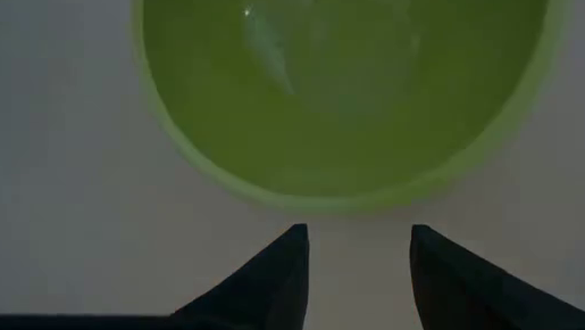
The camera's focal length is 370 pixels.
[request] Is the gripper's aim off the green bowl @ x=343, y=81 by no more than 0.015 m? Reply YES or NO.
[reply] NO.
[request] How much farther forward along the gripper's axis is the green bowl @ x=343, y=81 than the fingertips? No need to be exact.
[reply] 13 cm.
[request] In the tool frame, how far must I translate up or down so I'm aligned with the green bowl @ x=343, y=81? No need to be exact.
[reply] 3 cm up.
